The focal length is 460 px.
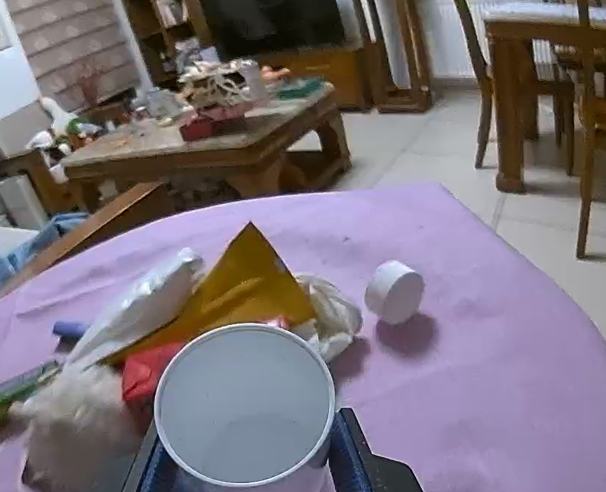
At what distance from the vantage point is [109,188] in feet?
7.86

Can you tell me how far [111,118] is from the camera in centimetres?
317.0

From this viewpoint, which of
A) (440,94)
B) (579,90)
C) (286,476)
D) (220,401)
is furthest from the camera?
(440,94)

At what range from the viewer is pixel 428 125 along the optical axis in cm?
282.0

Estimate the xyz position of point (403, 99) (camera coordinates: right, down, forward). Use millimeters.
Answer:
(731, -1064, 3144)

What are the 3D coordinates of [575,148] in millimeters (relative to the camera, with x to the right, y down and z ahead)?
(1458, -570, 2114)

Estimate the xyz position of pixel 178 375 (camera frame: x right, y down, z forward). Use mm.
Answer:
(-30, 31, 105)

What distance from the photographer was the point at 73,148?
2827 mm

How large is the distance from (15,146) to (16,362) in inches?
129.60

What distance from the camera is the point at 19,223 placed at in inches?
111.14

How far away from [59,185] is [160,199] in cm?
191.2

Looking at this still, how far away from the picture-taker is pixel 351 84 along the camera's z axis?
316.5 centimetres

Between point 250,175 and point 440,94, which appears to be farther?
point 440,94

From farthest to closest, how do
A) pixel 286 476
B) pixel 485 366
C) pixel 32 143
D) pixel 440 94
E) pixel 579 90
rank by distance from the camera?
pixel 440 94 > pixel 32 143 > pixel 579 90 > pixel 485 366 > pixel 286 476

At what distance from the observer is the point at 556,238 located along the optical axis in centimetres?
155.4

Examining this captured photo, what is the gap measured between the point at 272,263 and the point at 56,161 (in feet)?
9.78

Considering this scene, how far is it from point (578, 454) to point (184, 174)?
6.063 ft

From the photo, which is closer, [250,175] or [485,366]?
[485,366]

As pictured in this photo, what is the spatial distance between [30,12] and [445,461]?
4.18 m

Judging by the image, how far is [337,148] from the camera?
2318 mm

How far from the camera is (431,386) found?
231 mm

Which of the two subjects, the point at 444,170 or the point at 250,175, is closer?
the point at 250,175
